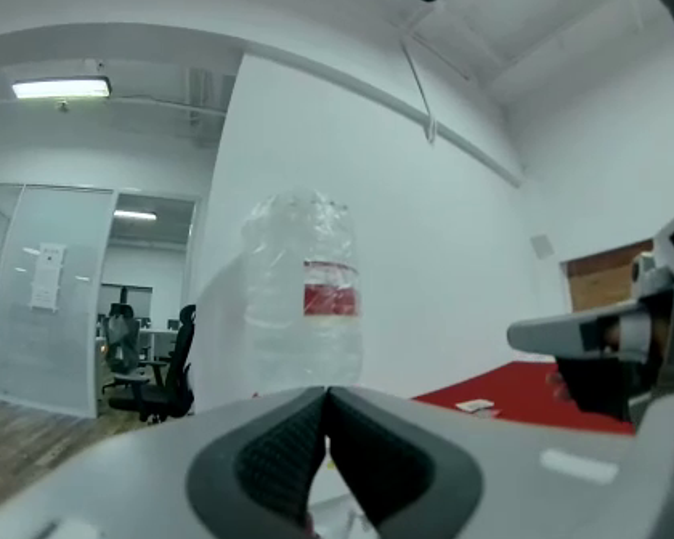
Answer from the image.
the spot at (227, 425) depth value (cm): 6.5
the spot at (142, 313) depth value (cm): 285.7
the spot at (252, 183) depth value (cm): 66.1
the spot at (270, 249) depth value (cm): 43.0
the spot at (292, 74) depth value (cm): 79.7
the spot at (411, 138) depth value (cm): 106.1
